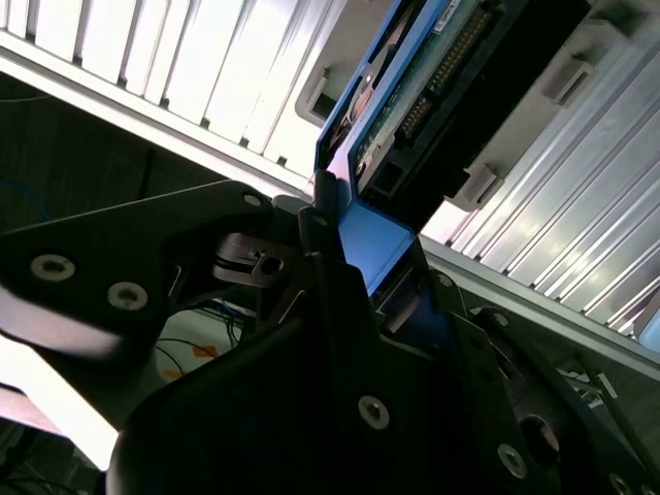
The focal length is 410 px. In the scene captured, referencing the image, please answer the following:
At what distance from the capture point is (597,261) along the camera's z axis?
0.451 meters

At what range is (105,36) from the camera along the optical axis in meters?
0.347

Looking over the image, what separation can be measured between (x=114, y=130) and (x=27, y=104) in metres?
0.261

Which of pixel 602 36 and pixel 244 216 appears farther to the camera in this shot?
pixel 602 36

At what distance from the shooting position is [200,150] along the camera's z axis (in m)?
0.398

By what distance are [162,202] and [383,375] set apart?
61 millimetres

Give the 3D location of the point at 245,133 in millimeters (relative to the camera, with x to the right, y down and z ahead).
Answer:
(-80, -107, 389)

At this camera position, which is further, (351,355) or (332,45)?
(332,45)

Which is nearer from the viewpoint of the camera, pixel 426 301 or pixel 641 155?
pixel 426 301

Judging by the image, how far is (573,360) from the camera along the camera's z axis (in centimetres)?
164.4

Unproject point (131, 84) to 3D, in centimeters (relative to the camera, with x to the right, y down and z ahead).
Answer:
(-17.9, -14.6, 36.7)

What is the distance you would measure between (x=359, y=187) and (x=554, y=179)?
13.67 inches

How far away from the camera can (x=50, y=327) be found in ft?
0.208

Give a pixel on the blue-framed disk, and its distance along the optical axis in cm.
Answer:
[425,89], 11.4 cm

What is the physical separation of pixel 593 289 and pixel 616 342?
10.1 centimetres

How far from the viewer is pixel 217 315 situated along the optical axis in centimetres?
139.7

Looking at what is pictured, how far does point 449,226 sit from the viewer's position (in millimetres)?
433

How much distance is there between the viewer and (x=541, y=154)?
38.9 centimetres
